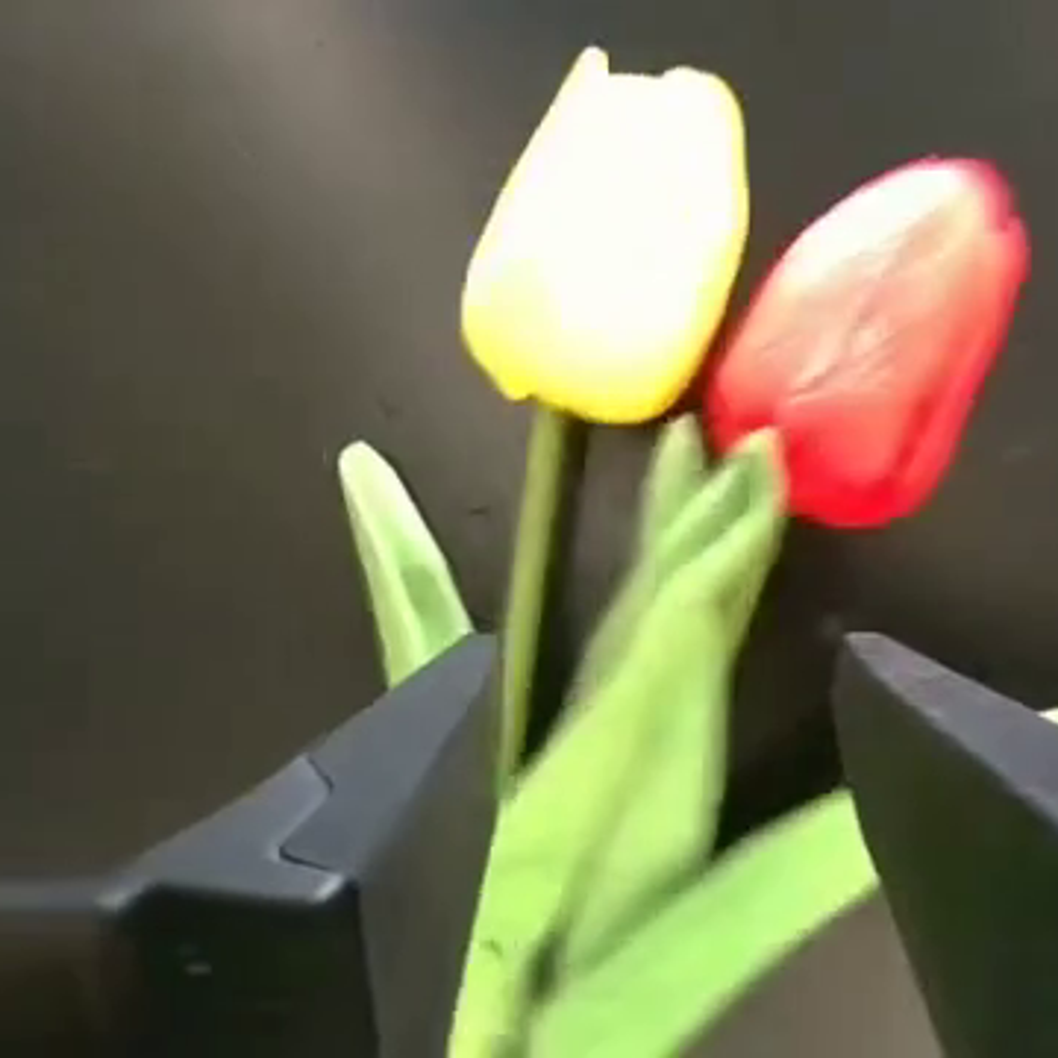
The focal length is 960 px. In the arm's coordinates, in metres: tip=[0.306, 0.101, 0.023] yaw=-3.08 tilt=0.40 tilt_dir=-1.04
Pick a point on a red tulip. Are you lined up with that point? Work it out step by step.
Red tulip: at (874, 330)
Spot straight below the gripper: (704, 664)
Gap right in the image ~ 0.020 m
Gap up in the image ~ 0.040 m
Image right, in the arm's axes = (cos(yaw), sin(yaw)) = (cos(-3.08), sin(-3.08)) = (-0.998, -0.062)
Image up, in the arm's axes = (-sin(yaw), cos(yaw)) = (0.062, -0.998)
Move = gap right * image right + gap up * image up = 0.020 * (-0.998, -0.062) + 0.040 * (0.062, -0.998) = (-0.017, -0.041) m
Target = tip + move = (0.306, 0.101) + (-0.017, -0.041) = (0.289, 0.060) m
Distance to move = sqrt((-0.017)**2 + (-0.041)**2) = 0.044 m
Lined up (within 0.02 m)? 0.044 >= 0.02, so no
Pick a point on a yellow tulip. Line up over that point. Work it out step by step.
Yellow tulip: at (609, 242)
Spot straight below the gripper: (704, 664)
Gap right in the image ~ -0.010 m
Gap up in the image ~ 0.052 m
Image right, in the arm's axes = (cos(yaw), sin(yaw)) = (cos(-3.08), sin(-3.08)) = (-0.998, -0.062)
Image up, in the arm's axes = (-sin(yaw), cos(yaw)) = (0.062, -0.998)
Move = gap right * image right + gap up * image up = -0.010 * (-0.998, -0.062) + 0.052 * (0.062, -0.998) = (0.013, -0.051) m
Target = tip + move = (0.306, 0.101) + (0.013, -0.051) = (0.319, 0.050) m
Distance to move = sqrt(0.013**2 + (-0.051)**2) = 0.053 m
Lined up before the move (within 0.02 m)? 0.053 >= 0.02, so no
